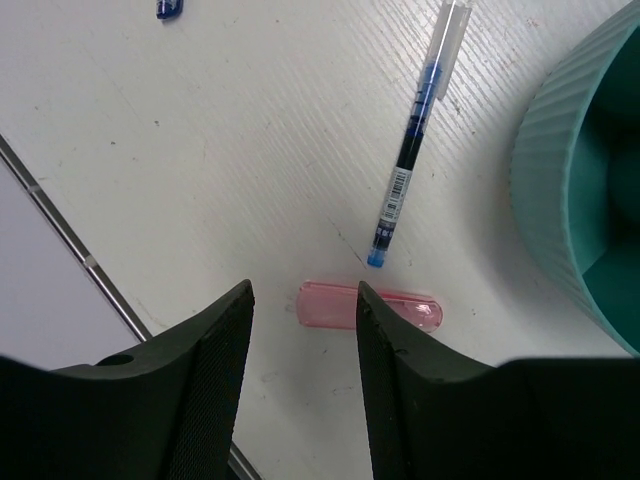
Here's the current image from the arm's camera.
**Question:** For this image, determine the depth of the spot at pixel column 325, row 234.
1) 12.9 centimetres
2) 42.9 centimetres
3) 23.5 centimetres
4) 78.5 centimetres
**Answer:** 3) 23.5 centimetres

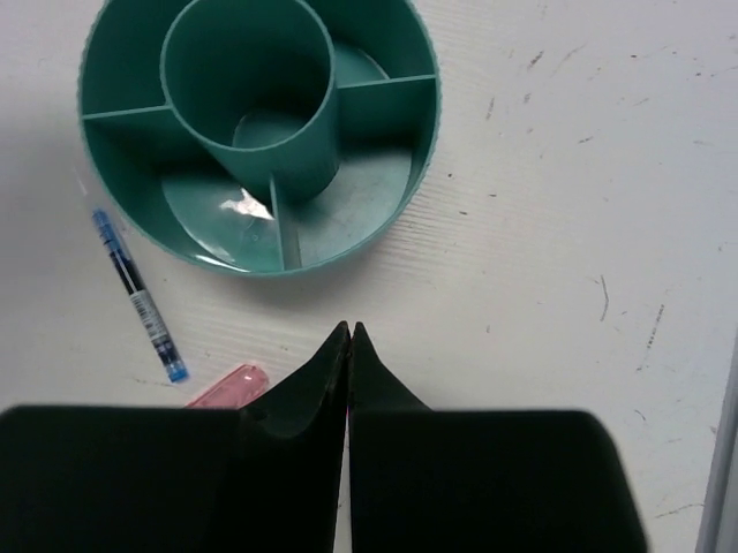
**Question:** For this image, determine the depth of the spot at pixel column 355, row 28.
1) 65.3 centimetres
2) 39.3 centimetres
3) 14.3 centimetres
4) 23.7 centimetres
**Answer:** 4) 23.7 centimetres

